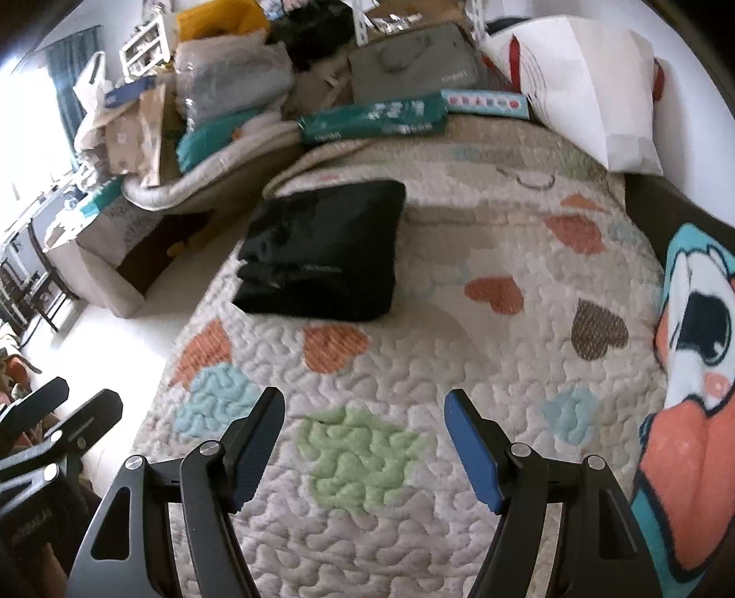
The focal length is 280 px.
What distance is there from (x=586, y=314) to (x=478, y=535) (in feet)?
0.766

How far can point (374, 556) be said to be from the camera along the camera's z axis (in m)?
0.134

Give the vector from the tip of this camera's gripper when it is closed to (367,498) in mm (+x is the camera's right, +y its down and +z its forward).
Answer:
(2, 87, 33)

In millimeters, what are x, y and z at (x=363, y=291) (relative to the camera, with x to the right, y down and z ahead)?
(0, -20, 232)

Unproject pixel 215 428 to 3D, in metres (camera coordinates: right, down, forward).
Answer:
(-0.129, 0.098, 0.208)

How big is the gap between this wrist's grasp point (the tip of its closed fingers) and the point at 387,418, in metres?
0.086

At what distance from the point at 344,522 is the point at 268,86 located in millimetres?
971

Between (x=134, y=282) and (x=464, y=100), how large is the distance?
1352 mm

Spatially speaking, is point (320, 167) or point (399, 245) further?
point (320, 167)

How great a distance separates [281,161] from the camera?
1.855 ft

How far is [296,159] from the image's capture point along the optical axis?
0.580m

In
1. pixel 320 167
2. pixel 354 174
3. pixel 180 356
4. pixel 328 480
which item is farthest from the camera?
pixel 320 167

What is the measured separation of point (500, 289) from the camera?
0.271 meters

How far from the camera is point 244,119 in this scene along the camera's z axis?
23.26 inches

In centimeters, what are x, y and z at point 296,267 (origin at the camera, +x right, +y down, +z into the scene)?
(-5.9, -4.3, 23.8)

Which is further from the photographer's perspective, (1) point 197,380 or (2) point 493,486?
(1) point 197,380

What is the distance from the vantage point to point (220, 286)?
0.347 meters

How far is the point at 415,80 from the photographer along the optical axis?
55.6 cm

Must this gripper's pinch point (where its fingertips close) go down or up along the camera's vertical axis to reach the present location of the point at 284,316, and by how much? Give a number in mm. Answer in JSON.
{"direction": "up", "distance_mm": 36}

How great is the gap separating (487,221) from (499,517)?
338mm

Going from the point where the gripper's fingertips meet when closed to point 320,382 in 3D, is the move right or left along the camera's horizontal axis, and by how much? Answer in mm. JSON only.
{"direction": "left", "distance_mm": 37}

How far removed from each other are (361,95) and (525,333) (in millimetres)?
810

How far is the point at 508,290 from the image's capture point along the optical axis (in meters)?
0.268

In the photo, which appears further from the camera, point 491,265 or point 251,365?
point 491,265

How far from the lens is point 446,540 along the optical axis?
0.135 meters

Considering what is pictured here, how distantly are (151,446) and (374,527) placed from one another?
0.227 m

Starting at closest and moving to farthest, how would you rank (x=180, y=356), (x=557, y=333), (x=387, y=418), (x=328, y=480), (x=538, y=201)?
(x=328, y=480), (x=387, y=418), (x=557, y=333), (x=180, y=356), (x=538, y=201)
